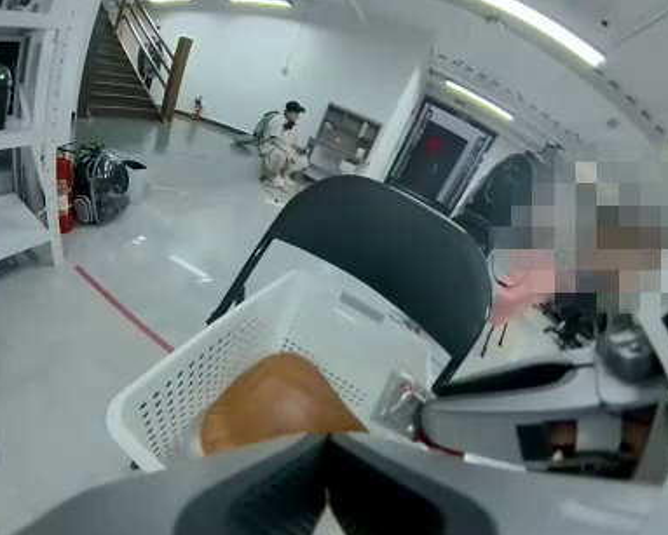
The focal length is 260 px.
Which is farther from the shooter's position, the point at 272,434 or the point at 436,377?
the point at 436,377

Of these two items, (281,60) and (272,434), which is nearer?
(272,434)

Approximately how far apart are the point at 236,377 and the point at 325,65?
4.590 meters

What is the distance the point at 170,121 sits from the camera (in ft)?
11.100

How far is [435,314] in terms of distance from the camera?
1.432 ft

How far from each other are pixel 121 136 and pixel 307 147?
2512 mm

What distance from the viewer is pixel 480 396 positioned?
12.3 centimetres

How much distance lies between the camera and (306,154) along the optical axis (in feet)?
11.492

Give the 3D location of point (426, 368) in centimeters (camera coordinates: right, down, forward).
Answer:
(13.2, 14.0, 34.2)

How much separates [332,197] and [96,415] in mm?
888

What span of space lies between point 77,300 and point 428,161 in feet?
22.320

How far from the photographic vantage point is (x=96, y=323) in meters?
0.773

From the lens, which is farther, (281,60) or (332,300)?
(281,60)

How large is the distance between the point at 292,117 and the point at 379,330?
3.341 metres

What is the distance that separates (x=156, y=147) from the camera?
2457mm

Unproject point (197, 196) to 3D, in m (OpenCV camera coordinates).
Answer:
(-1.156, -0.640, 2.098)

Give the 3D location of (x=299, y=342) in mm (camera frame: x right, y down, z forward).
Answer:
(-63, 136, 460)

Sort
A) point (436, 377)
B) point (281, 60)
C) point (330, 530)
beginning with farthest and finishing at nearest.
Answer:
1. point (281, 60)
2. point (436, 377)
3. point (330, 530)

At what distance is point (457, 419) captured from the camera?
0.383 feet

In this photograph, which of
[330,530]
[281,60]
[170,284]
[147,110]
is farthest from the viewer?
[281,60]

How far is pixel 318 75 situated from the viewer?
3.656 meters

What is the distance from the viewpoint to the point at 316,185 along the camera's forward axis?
511mm

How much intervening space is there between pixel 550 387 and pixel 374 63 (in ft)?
14.870
